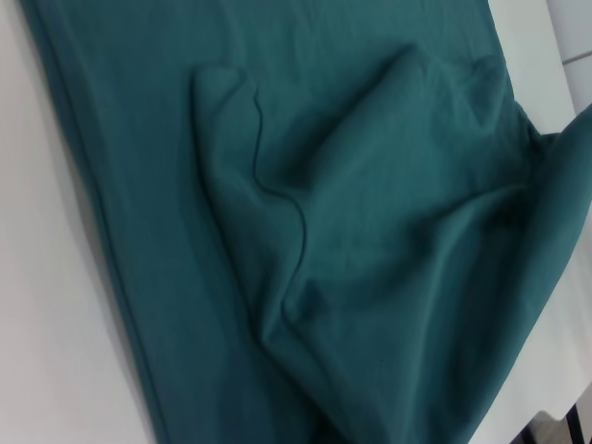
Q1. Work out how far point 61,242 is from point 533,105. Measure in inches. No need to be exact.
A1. 25 in

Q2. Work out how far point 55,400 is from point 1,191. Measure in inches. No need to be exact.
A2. 3 in

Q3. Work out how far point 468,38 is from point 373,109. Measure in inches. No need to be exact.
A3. 10 in

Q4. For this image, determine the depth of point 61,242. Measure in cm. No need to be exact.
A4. 19 cm

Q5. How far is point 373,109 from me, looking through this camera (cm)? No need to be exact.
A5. 35 cm

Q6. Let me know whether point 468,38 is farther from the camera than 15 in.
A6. yes

